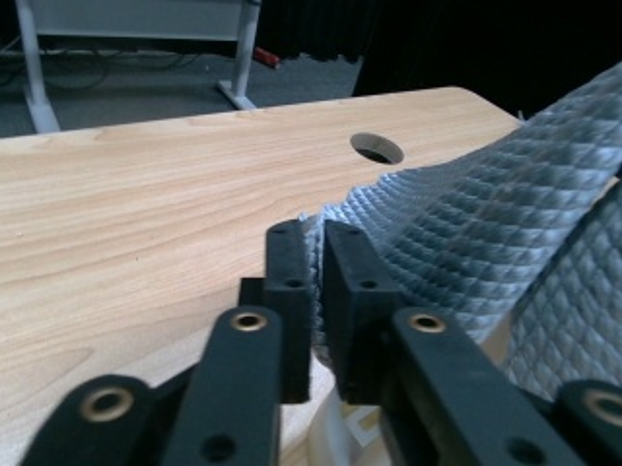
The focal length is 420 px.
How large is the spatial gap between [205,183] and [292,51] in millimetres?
2122

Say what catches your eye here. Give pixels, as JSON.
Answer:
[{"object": "cloth", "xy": [488, 222]}]

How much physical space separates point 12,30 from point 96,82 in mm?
311

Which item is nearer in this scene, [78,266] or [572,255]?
[572,255]

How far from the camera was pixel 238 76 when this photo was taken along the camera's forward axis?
1.638 metres

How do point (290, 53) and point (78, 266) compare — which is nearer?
point (78, 266)

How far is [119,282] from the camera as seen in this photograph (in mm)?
206

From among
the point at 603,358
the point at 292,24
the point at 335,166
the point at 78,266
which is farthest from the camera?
the point at 292,24

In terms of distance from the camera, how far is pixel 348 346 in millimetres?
79

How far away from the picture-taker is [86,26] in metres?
1.251

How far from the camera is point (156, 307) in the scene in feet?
0.663

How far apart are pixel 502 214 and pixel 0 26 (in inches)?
72.28

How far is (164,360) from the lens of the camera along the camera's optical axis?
0.184 meters

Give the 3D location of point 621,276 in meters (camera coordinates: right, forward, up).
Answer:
(0.059, 0.086, -0.008)

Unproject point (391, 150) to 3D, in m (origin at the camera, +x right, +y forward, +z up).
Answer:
(0.072, 0.389, 0.075)

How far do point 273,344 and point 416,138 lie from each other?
0.389m

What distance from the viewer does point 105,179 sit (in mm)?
258

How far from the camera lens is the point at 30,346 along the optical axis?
17.0cm
